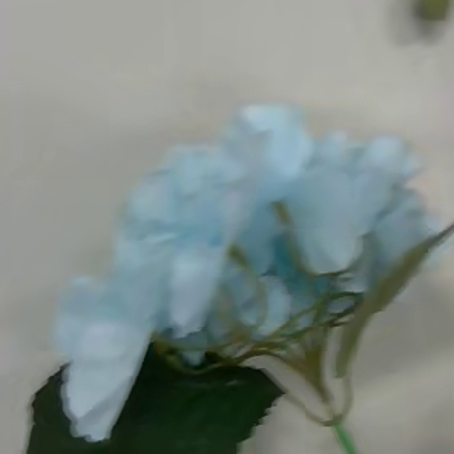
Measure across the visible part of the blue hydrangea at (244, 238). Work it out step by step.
Real size ≈ 14.8 cm
Edge pixels: (56, 333), (410, 155)
Size in pixels = √((410 − 56)² + (333 − 155)²) = 396 px
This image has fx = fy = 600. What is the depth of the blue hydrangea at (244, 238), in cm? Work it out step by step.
Depth = focal length × real size / size in pixels = 600 × 14.8 / 396 = 22.4 cm
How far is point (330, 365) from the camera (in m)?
0.28
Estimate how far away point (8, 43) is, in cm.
25.8
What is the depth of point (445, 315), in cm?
30.9
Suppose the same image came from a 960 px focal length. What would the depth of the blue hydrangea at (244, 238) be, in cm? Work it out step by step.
Depth = focal length × real size / size in pixels = 960 × 14.8 / 396 = 35.9 cm
